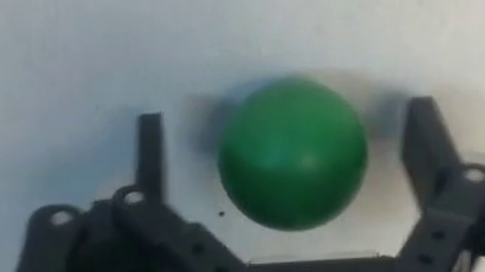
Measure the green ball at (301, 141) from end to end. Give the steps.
Actual size ≈ 4.3 cm
Opposite edges: (250, 219), (334, 93)
Size in pixels = √((334 - 250)² + (219 - 93)²) = 151 px
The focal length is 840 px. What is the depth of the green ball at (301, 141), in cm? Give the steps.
Depth = focal length × actual size / size in pixels = 840 × 4.3 / 151 = 23.9 cm
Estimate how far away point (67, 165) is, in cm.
28.8
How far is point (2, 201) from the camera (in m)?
0.303
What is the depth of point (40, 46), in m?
0.258
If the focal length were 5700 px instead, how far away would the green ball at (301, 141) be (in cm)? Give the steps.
Depth = focal length × actual size / size in pixels = 5700 × 4.3 / 151 = 162.3 cm
